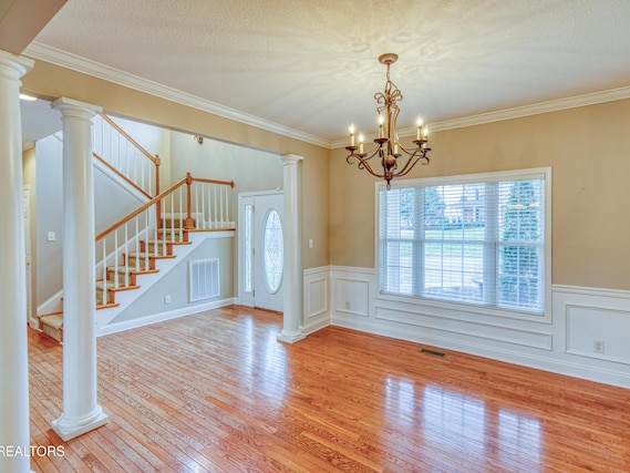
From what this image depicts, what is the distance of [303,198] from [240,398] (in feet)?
8.29

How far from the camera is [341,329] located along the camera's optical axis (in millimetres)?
4855

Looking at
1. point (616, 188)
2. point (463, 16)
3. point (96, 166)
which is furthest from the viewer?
point (96, 166)

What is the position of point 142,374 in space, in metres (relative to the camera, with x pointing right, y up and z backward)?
(-1.72, -1.38, -3.44)

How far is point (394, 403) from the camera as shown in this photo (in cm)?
285

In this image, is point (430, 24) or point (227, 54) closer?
point (430, 24)

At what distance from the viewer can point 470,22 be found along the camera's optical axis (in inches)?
79.5

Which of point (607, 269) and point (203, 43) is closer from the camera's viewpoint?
point (203, 43)

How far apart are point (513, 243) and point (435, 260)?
86 centimetres

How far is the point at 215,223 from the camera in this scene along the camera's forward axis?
6334mm

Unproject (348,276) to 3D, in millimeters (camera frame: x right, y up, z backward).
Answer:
(475, -570, -4901)

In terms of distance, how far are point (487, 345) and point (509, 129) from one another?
237 centimetres

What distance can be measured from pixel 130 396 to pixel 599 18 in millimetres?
4323

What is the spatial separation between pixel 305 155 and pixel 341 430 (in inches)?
128

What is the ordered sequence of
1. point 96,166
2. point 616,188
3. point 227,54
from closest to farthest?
point 227,54 < point 616,188 < point 96,166

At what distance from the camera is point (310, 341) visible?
172 inches

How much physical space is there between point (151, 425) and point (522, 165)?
162 inches

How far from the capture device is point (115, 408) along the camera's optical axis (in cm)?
281

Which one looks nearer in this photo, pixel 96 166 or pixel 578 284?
pixel 578 284

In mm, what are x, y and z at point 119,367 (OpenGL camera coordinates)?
(-2052, -1370, -3625)

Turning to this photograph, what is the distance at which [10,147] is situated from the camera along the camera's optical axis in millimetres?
1844

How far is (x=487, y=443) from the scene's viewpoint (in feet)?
7.66

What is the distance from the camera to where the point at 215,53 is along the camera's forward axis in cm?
240
